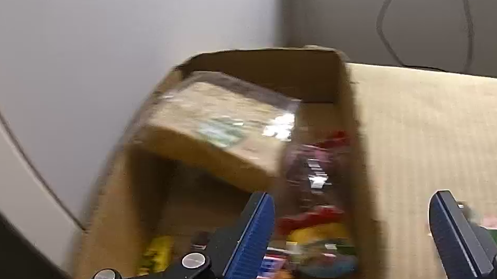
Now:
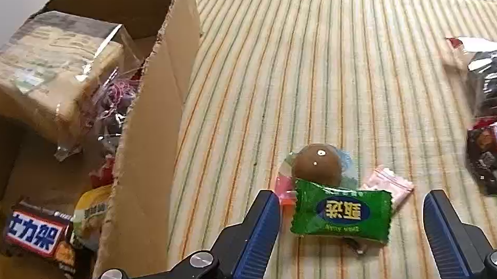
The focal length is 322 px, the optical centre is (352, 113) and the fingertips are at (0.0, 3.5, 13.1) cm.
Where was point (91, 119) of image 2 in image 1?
[291, 175]
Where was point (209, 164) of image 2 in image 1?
[384, 213]
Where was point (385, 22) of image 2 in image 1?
[479, 109]
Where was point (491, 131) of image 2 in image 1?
out of view
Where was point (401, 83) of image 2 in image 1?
[496, 158]
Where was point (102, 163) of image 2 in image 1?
[303, 210]
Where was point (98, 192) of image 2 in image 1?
[308, 232]
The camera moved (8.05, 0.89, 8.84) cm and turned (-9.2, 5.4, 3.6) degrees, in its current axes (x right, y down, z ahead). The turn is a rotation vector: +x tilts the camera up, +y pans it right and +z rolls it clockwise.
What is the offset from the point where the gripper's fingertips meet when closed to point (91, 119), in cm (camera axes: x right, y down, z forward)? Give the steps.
In image 1: (291, 175)
Lens distortion: too large to triangulate
Depth ≈ 13.2 cm
Right of the camera ≈ -14.2 cm
Down from the camera ≈ 0.3 cm
From the fingertips = (right, down, depth) − fingertips = (-14.2, 0.3, 13.2) − (0.0, 3.5, 13.1) = (-14.2, -3.2, 0.1) cm
If I closed now, would that point be between the fingertips? no
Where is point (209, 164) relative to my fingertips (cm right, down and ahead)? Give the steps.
In image 1: (384, 213)
Lens distortion: too large to triangulate
Depth ≈ 16.4 cm
Right of the camera ≈ -7.9 cm
Down from the camera ≈ 2.8 cm
From the fingertips = (right, down, depth) − fingertips = (-7.9, 2.8, 16.4) − (0.0, 3.5, 13.1) = (-7.9, -0.7, 3.3) cm
If I closed now, would that point be between the fingertips? no
